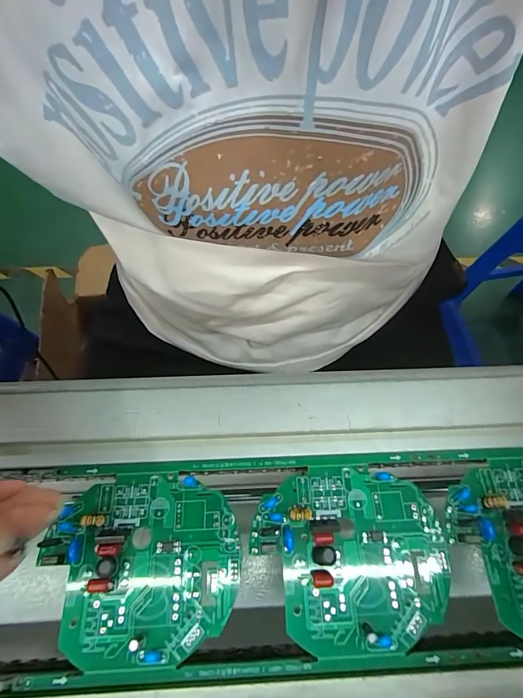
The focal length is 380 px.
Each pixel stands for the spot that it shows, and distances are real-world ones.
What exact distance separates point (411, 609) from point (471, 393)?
0.118 meters

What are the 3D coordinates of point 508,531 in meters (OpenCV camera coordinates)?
(0.127, 0.094, 0.194)

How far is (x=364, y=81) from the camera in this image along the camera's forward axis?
0.502 feet

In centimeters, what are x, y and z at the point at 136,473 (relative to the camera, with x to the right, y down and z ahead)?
(-6.9, 6.9, 20.8)

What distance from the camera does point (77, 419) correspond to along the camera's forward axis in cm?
21.1

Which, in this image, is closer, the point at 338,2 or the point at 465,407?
the point at 338,2

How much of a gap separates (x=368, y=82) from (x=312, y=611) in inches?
9.32

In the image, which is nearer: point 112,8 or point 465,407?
point 112,8

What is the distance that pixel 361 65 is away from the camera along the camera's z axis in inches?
5.87

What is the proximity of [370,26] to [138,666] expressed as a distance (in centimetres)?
28.1

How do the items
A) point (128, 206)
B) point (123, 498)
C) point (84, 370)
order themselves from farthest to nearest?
1. point (84, 370)
2. point (128, 206)
3. point (123, 498)

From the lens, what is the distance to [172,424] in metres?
0.208

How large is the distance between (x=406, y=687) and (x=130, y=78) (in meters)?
0.289

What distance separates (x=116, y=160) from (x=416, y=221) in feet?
0.560

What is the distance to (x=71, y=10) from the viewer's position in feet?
0.472

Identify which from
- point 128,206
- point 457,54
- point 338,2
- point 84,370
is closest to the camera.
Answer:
point 338,2

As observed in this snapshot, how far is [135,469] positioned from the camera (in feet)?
0.684

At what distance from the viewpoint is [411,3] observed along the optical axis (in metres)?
0.135

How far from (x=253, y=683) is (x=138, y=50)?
274mm

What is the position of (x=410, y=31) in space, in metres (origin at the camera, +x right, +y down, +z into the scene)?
(0.056, -0.119, 0.141)

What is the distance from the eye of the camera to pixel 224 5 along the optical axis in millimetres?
144

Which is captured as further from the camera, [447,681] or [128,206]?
[128,206]

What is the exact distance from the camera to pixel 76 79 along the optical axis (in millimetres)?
161
